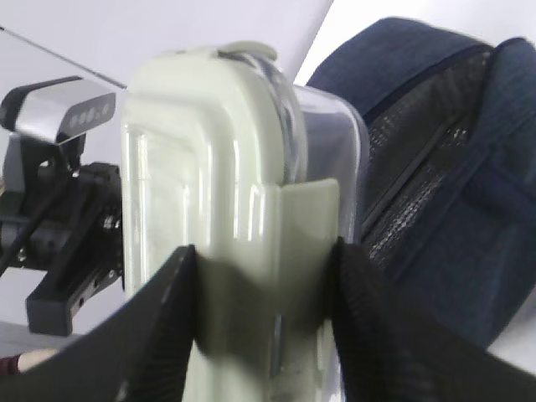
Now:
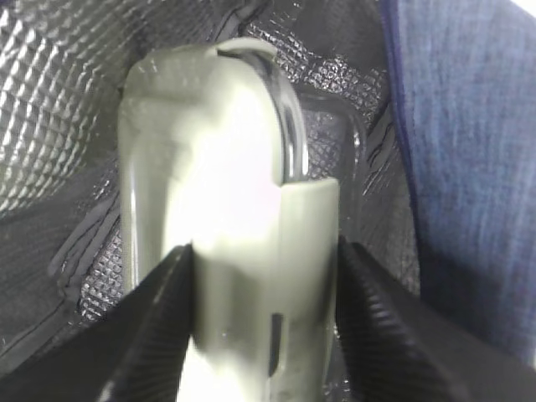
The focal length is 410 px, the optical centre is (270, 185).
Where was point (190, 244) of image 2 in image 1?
moved
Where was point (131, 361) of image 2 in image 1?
on the gripper
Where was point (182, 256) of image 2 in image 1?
on the gripper
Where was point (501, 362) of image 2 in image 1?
on the gripper
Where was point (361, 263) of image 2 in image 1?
on the gripper
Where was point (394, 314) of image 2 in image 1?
on the gripper
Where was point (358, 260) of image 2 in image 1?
on the gripper
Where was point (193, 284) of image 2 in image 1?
on the gripper
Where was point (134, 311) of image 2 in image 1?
on the gripper
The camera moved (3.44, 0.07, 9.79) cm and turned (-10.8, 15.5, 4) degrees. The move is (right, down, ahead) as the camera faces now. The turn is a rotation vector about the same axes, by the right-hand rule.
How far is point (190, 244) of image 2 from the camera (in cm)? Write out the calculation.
Match in image 1: it moved, so can't triangulate
Estimated depth ~ 11.4 cm
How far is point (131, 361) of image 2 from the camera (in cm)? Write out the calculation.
Match in image 1: it moves with the camera, so can't triangulate
Estimated depth ~ 6.6 cm
